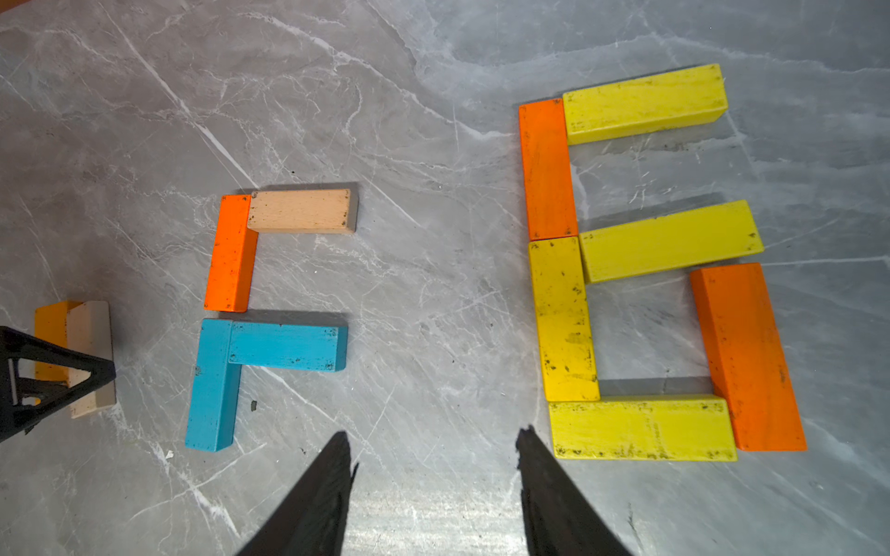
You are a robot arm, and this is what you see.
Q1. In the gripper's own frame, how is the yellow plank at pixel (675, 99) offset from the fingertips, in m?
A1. You'd move 0.146 metres to the right, 0.091 metres up and 0.154 metres forward.

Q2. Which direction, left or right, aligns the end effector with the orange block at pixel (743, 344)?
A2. Right, I think.

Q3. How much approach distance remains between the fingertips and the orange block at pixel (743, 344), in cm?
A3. The orange block at pixel (743, 344): 7.1 centimetres.

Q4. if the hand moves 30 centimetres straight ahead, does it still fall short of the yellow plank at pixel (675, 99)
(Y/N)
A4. N

